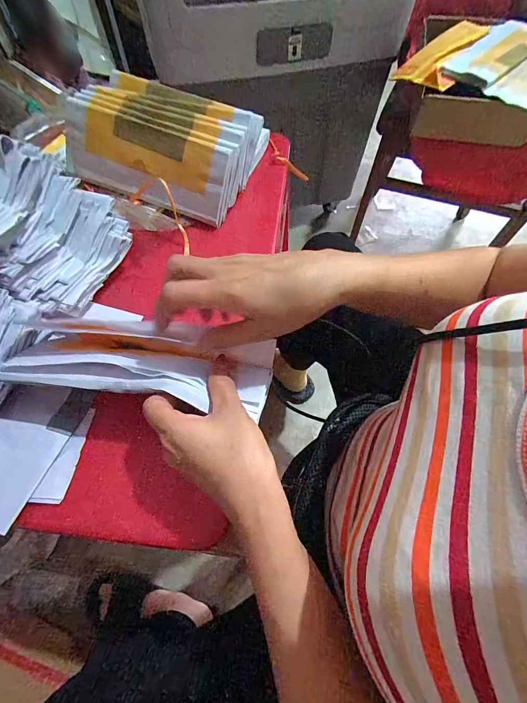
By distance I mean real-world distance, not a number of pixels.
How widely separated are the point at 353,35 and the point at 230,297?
914mm

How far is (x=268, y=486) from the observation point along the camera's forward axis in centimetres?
21.9

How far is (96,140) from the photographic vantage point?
44.2 centimetres

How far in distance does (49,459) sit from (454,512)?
32.4 centimetres

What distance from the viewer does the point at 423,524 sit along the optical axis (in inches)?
6.15

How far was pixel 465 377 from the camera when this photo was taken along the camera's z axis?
193 mm

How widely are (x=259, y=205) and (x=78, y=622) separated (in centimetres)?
84.3

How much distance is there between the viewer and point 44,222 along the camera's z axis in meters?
0.342

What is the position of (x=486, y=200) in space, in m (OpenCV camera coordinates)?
(0.503, -0.341, 0.738)

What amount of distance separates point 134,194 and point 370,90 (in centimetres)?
78.9

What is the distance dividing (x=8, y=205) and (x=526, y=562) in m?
0.433

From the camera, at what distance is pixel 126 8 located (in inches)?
46.74

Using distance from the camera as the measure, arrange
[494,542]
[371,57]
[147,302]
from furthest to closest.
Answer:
[371,57] > [147,302] > [494,542]

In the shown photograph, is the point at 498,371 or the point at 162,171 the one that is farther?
the point at 162,171

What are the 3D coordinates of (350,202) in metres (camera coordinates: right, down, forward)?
(0.326, -0.561, 1.226)

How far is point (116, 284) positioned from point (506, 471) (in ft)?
1.378

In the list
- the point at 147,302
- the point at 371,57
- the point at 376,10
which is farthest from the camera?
the point at 371,57

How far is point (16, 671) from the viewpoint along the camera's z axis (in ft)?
1.519

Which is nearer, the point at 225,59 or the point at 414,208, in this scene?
the point at 225,59

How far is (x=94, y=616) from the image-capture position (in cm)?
62.4

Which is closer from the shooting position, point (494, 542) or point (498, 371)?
point (494, 542)

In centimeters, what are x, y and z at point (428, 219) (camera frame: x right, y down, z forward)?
(61.8, -49.9, 123.0)

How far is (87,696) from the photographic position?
21.11 inches
